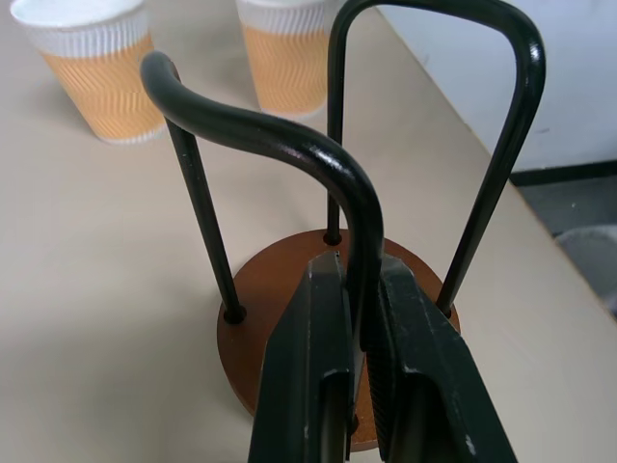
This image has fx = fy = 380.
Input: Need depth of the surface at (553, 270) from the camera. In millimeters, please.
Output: Looks like 206 mm.
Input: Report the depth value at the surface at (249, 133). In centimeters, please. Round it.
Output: It's about 6 cm away.
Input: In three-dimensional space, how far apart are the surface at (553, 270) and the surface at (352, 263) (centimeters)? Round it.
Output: About 18 cm apart.
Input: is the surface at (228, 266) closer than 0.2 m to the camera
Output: Yep.
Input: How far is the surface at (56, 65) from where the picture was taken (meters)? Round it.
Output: Roughly 0.22 m from the viewpoint.
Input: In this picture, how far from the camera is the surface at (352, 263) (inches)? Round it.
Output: The camera is 3 in from the surface at (352, 263).
